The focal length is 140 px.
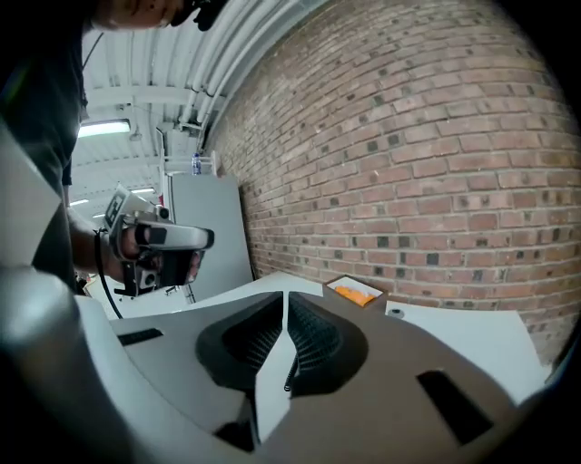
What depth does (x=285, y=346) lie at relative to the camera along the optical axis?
33.1cm

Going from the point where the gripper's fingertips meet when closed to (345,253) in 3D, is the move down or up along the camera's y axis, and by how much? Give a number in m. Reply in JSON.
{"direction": "down", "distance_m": 0.064}

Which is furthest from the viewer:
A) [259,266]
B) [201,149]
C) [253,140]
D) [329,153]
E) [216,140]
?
[201,149]

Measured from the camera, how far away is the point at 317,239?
2.224 ft

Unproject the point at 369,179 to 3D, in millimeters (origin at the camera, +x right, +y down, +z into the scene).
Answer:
(305, -176, 452)

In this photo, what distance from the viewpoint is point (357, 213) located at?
0.511 metres

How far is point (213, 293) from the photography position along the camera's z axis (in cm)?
88.5

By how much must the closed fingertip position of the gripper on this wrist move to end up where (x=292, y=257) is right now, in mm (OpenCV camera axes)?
(35, 137, 723)

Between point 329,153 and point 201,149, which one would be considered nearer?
point 329,153

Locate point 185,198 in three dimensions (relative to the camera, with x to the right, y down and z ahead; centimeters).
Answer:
(-69.0, -19.0, 78.8)

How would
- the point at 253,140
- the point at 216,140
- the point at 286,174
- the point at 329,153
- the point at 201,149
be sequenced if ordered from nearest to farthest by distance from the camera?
the point at 329,153
the point at 286,174
the point at 253,140
the point at 216,140
the point at 201,149

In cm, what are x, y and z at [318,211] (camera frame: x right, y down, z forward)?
(14.4, -7.5, 64.6)

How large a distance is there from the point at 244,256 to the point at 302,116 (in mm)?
1053

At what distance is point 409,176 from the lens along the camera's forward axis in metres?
0.350

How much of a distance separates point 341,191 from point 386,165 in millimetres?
200

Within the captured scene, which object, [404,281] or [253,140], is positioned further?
[253,140]

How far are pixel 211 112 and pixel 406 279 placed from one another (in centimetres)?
229.6

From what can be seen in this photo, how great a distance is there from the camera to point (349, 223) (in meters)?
0.541

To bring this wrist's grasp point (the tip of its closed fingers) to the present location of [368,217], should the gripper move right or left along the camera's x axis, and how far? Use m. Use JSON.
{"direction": "right", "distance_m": 0.314}

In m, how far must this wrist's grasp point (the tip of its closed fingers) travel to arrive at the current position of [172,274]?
0.176

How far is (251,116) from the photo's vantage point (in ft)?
3.003

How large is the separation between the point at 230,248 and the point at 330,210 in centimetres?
79.6

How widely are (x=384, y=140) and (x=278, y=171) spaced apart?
0.584 m

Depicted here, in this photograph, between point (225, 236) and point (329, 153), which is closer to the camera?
point (329, 153)

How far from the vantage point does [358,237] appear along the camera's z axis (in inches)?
20.59

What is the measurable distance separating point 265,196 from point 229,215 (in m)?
0.331

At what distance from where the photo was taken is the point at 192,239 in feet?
0.465
